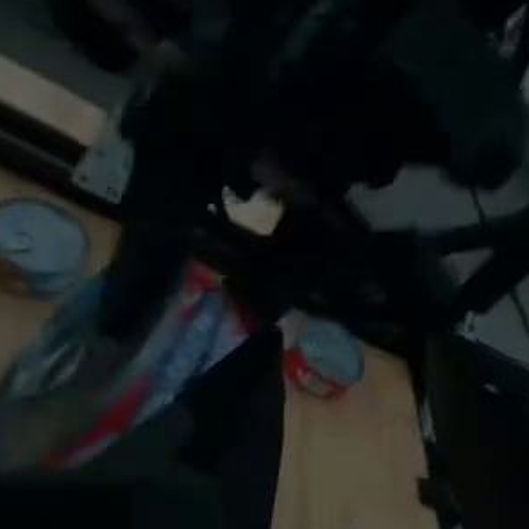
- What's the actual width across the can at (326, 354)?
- 7.3 centimeters.
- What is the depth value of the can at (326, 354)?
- 59.0 centimeters.
